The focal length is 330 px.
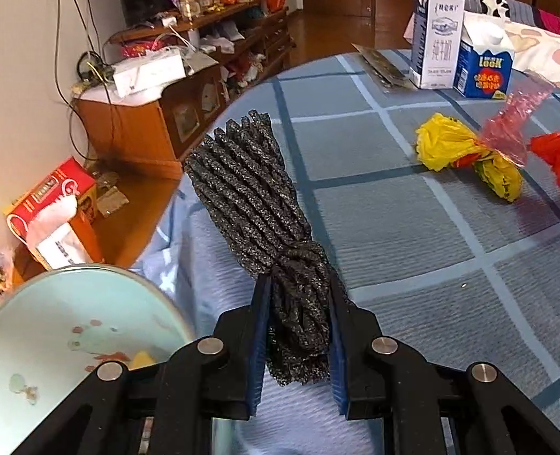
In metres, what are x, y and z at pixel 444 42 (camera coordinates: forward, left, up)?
(0.329, -0.204, 0.229)

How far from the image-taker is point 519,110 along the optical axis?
0.236 metres

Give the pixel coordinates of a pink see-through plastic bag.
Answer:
[510,121]

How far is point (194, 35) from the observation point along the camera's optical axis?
3.687ft

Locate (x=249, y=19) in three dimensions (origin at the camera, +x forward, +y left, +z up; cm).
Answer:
(161.1, 18.9, 117.5)

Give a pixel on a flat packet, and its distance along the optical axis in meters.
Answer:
(379, 65), 0.394 meters

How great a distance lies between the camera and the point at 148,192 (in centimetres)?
124.6

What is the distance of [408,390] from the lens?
6.2 centimetres

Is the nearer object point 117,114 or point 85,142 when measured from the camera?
point 117,114

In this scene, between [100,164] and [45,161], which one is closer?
[45,161]

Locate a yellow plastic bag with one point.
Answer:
[451, 143]

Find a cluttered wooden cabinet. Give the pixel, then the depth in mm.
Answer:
[167, 103], 1057 mm

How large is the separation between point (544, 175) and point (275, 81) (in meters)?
0.336

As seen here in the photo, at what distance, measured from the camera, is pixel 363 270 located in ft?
0.641

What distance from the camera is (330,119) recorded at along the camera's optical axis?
32.8 cm

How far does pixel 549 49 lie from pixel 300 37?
2.570 metres

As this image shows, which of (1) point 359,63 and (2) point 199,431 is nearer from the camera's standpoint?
(2) point 199,431

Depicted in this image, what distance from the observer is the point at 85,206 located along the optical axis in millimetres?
1008

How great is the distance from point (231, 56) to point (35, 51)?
886 mm

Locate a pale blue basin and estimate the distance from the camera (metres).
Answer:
[28, 333], 0.224 metres

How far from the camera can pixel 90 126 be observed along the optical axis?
3.869 ft

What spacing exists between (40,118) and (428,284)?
1.379 meters
